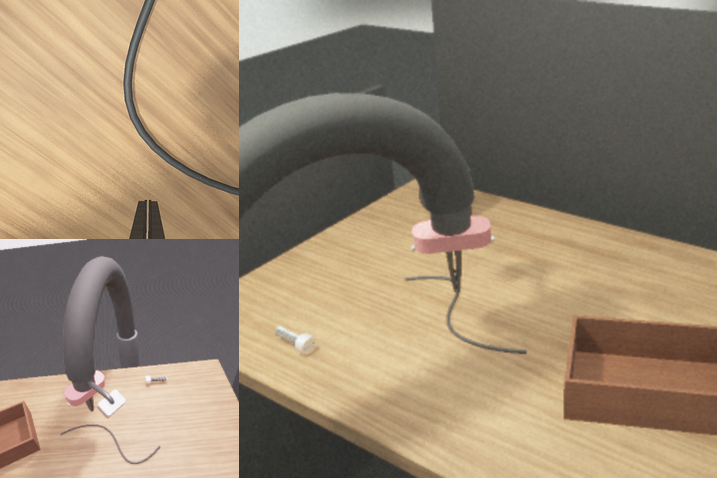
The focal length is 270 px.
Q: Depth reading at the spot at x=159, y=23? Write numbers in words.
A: Eighteen centimetres
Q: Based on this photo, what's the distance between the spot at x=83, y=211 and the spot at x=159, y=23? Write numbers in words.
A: Eighteen centimetres
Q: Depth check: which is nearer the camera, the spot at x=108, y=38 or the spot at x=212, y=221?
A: The spot at x=108, y=38
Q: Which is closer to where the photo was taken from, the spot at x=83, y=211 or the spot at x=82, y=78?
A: The spot at x=82, y=78
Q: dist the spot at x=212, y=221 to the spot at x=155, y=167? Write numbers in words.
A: Eight centimetres
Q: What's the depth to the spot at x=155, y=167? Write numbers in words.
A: Twenty-three centimetres
